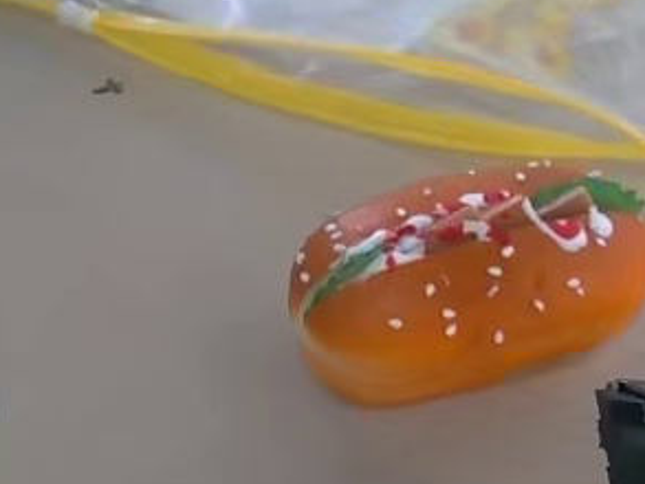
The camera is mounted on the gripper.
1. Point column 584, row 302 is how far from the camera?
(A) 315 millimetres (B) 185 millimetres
B
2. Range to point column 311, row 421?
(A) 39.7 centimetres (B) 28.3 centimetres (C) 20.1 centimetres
C
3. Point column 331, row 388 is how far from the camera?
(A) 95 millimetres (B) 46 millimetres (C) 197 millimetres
C
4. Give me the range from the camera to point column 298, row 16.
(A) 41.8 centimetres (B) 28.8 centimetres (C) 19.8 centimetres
B
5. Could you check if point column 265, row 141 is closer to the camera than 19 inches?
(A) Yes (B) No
A
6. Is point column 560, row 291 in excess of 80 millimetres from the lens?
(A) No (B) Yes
B
